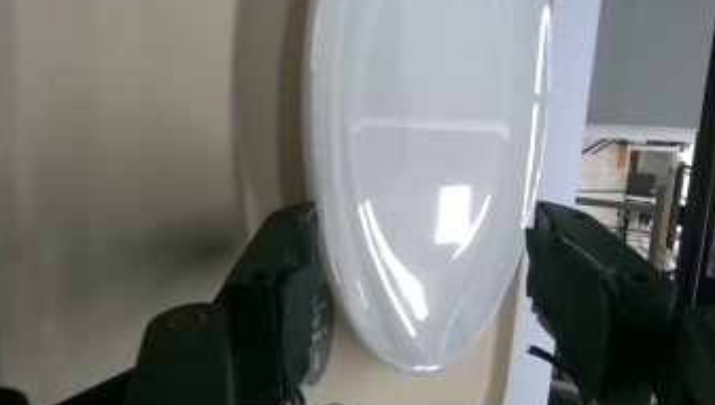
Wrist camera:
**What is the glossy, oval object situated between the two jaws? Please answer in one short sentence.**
It is an oval plate or serving dish.

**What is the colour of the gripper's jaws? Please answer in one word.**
Black.

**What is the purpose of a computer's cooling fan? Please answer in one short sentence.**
It moves air to carry heat away from the computer's components.

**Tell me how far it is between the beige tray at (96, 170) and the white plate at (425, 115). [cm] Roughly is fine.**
11

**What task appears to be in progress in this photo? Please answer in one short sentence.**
The gripper appears to be grasping or positioning a piece of tableware.

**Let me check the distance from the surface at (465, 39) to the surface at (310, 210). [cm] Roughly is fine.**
12

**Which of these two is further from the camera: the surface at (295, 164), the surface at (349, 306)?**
surface at (349, 306)

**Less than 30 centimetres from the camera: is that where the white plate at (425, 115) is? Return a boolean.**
true

